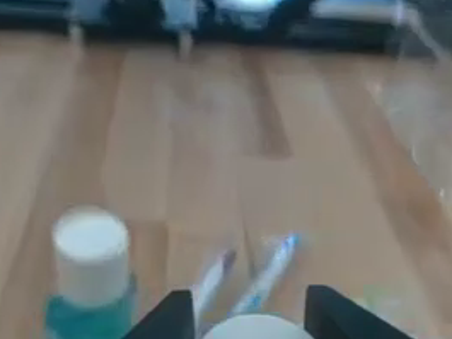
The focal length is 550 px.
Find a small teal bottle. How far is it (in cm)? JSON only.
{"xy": [91, 304], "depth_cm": 17.5}
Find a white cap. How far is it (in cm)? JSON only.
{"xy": [91, 232], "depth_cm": 17.2}
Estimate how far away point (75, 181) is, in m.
0.351
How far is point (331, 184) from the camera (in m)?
0.374
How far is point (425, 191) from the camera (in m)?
0.376
